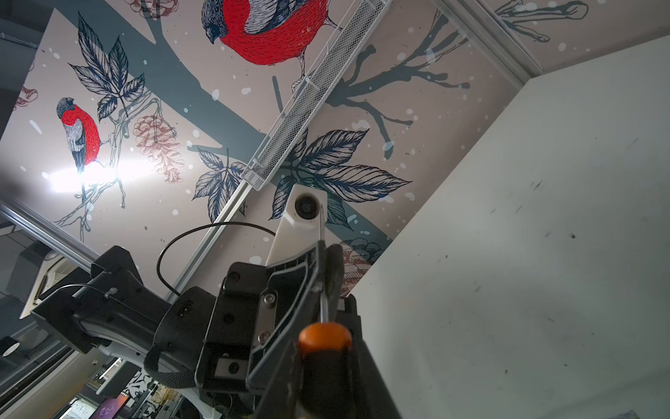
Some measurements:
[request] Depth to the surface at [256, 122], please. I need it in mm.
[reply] 613 millimetres
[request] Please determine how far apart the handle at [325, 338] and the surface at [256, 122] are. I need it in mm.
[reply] 612 millimetres
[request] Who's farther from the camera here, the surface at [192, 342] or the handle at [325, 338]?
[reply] the surface at [192, 342]
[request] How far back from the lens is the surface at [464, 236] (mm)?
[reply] 400 millimetres
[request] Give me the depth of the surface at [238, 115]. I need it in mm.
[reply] 610 millimetres
